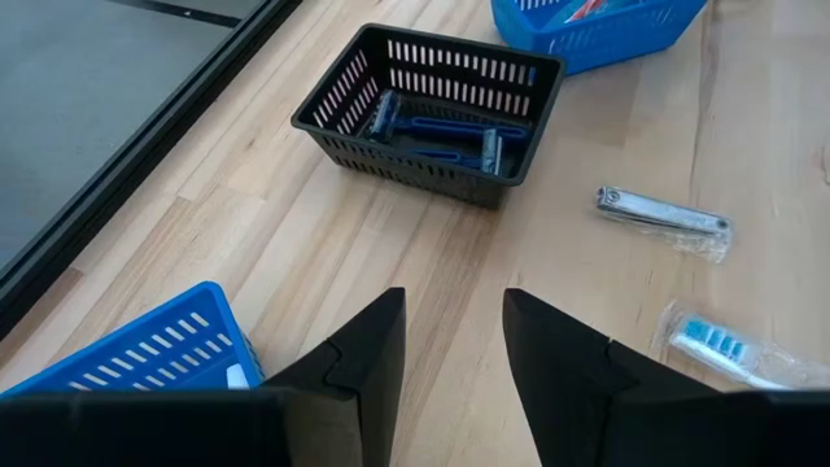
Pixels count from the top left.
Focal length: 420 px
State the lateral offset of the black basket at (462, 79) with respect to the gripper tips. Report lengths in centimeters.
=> It comes to 2.2 centimeters to the right.
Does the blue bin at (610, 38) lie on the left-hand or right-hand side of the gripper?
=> I'd say right.
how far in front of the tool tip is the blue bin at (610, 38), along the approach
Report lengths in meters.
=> About 0.249 meters.
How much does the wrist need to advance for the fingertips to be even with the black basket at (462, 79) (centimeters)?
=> 24.2 centimeters in the pointing direction.
